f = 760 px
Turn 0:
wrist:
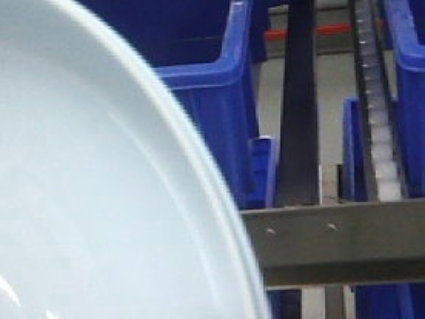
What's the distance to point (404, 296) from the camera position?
Approximately 1218 millimeters.

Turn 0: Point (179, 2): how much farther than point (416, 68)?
Approximately 442 millimeters.

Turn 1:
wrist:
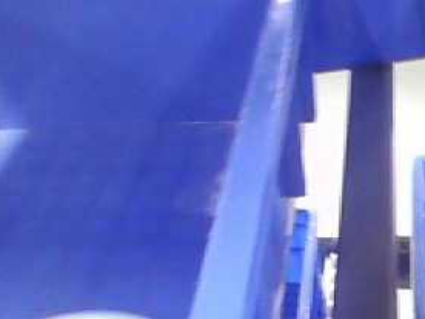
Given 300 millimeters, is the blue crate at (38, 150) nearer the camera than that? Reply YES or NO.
NO.

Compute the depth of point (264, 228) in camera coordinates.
Approximately 308 millimeters.

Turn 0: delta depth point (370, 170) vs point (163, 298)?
Approximately 617 millimeters.

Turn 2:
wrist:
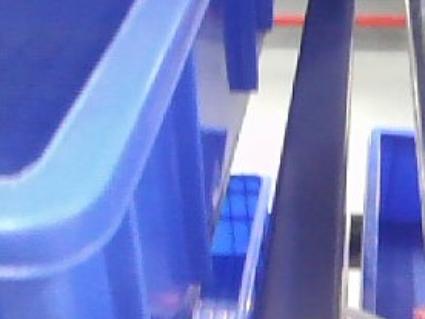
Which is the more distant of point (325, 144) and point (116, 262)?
Point (325, 144).

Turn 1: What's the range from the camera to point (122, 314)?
Approximately 508 millimeters.

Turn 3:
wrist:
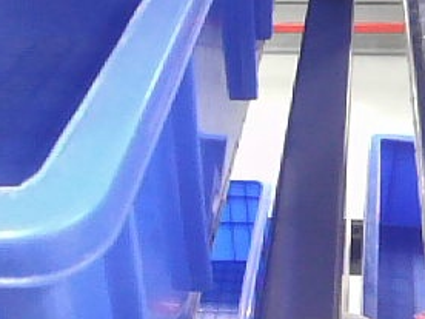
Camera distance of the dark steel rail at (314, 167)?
Approximately 451 millimeters.

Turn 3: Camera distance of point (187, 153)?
Approximately 303 millimeters.

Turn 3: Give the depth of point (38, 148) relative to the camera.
Approximately 521 millimeters.

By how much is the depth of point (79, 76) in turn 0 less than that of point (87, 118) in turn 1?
559 millimeters.

